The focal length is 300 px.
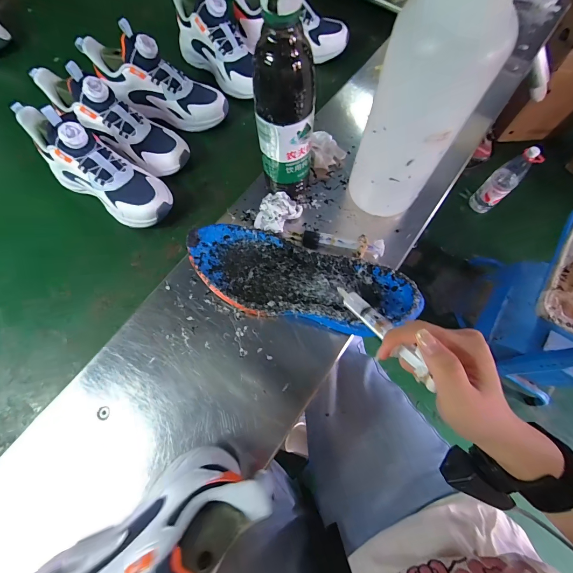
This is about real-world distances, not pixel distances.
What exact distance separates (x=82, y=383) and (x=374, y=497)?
40.0 cm

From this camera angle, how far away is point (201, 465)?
272 millimetres

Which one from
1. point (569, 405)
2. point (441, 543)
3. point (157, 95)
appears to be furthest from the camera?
point (569, 405)

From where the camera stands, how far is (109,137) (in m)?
0.450

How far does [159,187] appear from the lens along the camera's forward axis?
17.26 inches

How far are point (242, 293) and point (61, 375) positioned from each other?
251 millimetres

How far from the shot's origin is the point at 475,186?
53.72 inches

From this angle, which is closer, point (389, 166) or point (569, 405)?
point (389, 166)

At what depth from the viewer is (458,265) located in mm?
1286

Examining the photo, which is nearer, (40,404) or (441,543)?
(441,543)

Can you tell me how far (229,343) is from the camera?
0.362 m

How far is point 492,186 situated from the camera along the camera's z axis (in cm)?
118.8

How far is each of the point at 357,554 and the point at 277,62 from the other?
51.3cm

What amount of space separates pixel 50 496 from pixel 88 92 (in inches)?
19.17

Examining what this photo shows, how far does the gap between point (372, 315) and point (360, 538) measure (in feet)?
0.984

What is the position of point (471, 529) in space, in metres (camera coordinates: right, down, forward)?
(0.214, 0.281, 0.348)

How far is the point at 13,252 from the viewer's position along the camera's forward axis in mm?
444

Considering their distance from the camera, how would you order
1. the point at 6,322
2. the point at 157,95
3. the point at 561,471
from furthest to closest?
the point at 157,95
the point at 6,322
the point at 561,471

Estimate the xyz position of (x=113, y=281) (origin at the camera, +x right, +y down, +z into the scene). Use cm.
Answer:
(-24.5, -0.6, 42.5)

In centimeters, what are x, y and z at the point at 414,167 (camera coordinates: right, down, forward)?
(13.8, -12.8, 32.4)

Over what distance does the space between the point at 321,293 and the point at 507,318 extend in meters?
0.846

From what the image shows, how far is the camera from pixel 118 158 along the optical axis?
421mm

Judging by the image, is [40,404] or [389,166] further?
[40,404]
